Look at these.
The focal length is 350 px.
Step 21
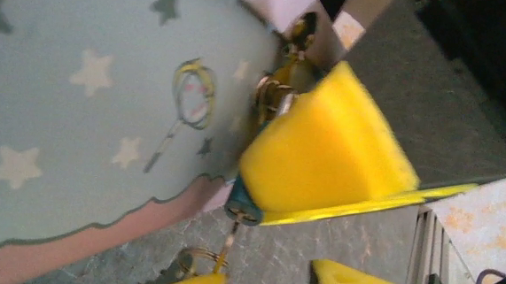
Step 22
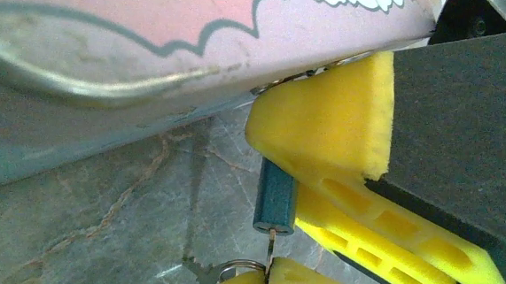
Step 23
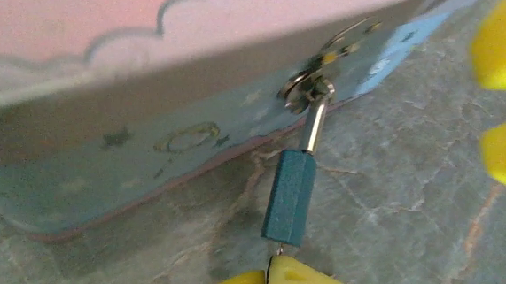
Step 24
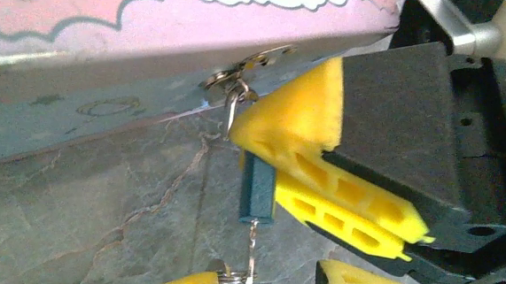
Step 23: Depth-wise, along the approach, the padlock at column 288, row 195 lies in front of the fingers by 0.3 in.
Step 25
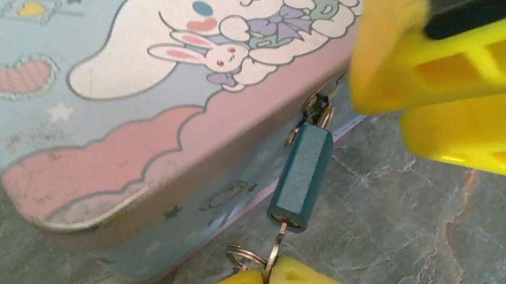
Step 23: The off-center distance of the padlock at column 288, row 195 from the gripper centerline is 0.2 in to the right.
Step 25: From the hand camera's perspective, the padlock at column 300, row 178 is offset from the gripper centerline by 1.0 in up.
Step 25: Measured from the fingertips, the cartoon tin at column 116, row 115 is 2.3 in away.
